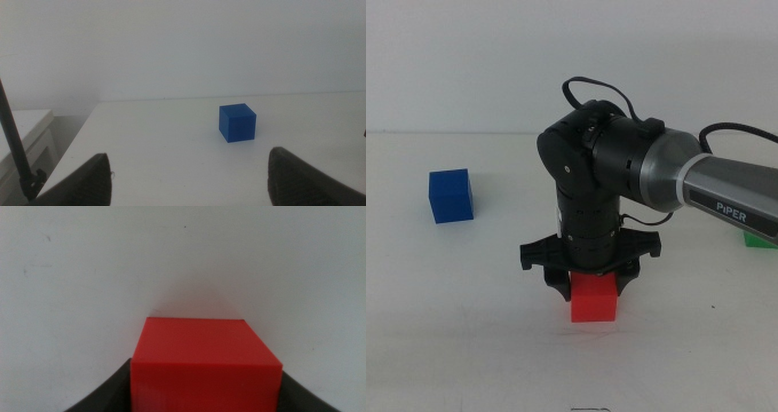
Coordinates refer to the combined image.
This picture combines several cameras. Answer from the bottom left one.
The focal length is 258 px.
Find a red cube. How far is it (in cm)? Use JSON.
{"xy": [204, 363], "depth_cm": 8.8}
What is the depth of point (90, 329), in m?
0.134
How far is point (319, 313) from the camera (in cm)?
13.5
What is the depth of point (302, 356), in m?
0.141
